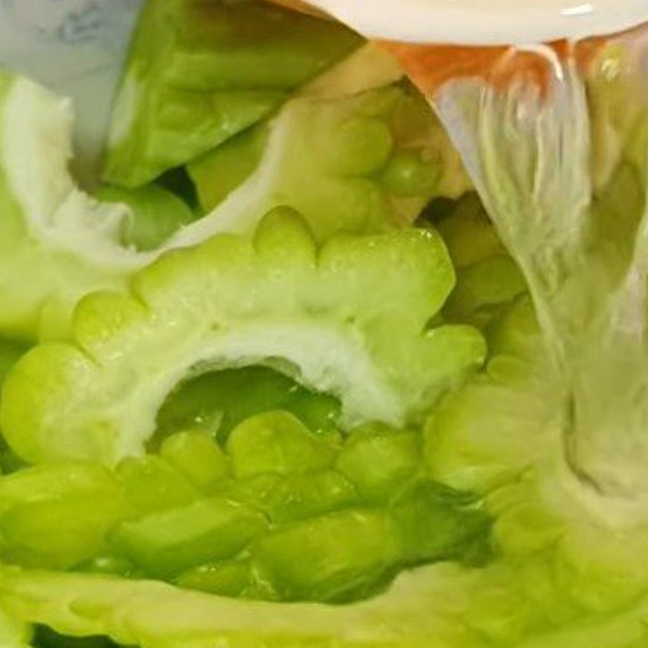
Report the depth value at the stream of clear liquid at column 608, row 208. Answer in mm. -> about 309 millimeters
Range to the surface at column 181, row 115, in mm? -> about 331 millimeters
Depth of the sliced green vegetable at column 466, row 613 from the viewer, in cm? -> about 28.7 centimeters
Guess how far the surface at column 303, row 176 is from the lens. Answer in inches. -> about 12.8 inches
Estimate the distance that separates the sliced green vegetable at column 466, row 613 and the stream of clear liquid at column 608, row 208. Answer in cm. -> about 5.3 centimeters
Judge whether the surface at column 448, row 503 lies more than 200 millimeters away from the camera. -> yes
